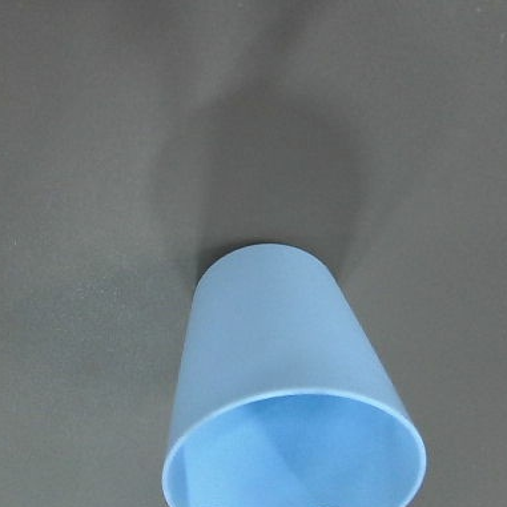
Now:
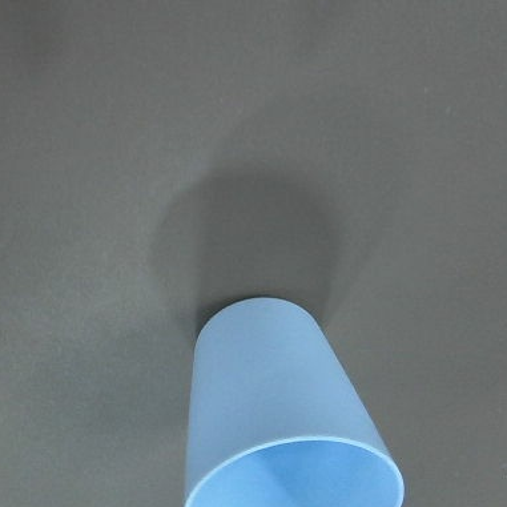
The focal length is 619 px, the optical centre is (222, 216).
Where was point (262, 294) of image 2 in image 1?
[273, 241]
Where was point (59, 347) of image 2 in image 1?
[41, 285]
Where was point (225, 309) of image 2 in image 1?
[230, 254]
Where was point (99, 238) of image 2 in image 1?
[91, 160]
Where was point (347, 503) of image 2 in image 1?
[353, 477]
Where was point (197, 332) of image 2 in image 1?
[197, 278]
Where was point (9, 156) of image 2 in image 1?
out of view
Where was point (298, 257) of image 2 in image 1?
[316, 200]
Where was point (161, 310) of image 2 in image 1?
[157, 251]
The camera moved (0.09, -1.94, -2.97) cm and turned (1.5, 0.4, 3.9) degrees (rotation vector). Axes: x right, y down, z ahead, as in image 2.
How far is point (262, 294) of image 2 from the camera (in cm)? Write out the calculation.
Same point in image 1: (273, 241)
Lens distortion: small
With the camera's turn undone = (273, 241) rotated by (-1.5, -0.4, -3.9) degrees = (271, 254)
Shift in y = 254 - 294 = -40 px
Pixels from centre = 254 - 216 = 38 px
Depth = (focal length · move down - pixels from centre · move ahead) / shift = (619 · (-1.94) - 38 · (-2.97)) / (-40) = (-1200.86 - (-112.86)) / (-40) = -1088 / (-40) = 27.2 cm
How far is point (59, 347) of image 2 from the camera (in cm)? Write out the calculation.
Same point in image 1: (41, 285)
Lens distortion: small
With the camera's turn undone = (41, 285) rotated by (-1.5, -0.4, -3.9) degrees = (41, 314)
Shift in y = 314 - 347 = -33 px
Pixels from centre = 314 - 216 = 98 px
Depth = (focal length · move down - pixels from centre · move ahead) / shift = (619 · (-1.94) - 98 · (-2.97)) / (-33) = (-1200.86 - (-291.06)) / (-33) = -909.8 / (-33) = 27.6 cm
